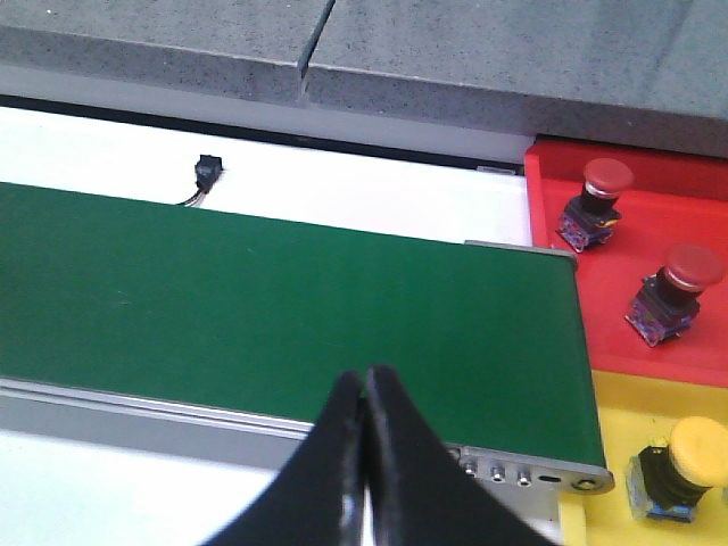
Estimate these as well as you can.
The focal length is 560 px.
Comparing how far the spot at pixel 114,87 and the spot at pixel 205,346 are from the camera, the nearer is the spot at pixel 205,346.
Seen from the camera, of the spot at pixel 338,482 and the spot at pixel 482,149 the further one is the spot at pixel 482,149.
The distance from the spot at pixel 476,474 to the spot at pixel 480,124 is 13 inches.
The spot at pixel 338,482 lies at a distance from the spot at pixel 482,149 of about 20 inches.
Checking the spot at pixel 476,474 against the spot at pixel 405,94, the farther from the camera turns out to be the spot at pixel 405,94.
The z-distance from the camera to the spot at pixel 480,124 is 20 inches.
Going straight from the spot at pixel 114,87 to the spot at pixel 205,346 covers 14 inches.
